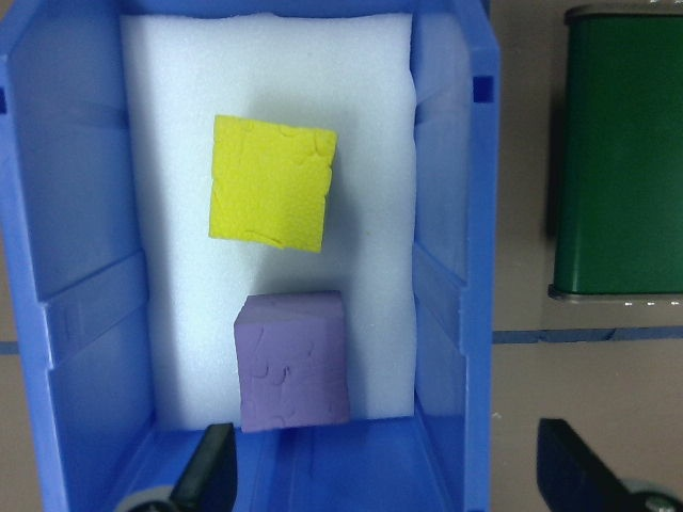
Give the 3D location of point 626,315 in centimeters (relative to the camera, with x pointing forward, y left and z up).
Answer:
(35.9, -20.5, -4.3)

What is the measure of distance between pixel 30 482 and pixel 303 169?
0.331 meters

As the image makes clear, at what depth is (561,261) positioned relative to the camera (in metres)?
0.286

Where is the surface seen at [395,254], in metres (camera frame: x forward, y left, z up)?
(0.315, -0.032, 0.001)

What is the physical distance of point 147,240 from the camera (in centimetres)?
30.5

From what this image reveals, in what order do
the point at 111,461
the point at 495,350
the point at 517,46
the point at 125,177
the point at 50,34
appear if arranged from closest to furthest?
the point at 50,34 < the point at 111,461 < the point at 125,177 < the point at 517,46 < the point at 495,350

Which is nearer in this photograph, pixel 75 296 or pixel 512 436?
pixel 75 296

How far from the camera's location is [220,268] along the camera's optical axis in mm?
310

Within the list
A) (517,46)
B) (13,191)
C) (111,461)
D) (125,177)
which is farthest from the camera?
(517,46)

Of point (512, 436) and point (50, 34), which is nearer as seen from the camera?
point (50, 34)

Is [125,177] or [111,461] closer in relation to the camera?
[111,461]

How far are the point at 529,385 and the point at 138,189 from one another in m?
0.304

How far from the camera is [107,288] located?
0.857 feet

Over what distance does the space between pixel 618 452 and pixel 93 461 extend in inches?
14.39

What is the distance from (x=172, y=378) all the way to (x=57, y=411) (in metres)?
0.103

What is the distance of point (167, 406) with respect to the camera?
1.058ft

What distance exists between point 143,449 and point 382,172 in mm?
226

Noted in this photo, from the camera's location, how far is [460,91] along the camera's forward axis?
210 millimetres

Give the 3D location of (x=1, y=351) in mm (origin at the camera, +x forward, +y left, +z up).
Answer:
(351, 245, -68)

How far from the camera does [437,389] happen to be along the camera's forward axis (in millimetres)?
272

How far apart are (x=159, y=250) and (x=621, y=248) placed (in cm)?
27.2

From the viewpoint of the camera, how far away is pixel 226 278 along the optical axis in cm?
31.1

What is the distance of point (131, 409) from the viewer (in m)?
0.290
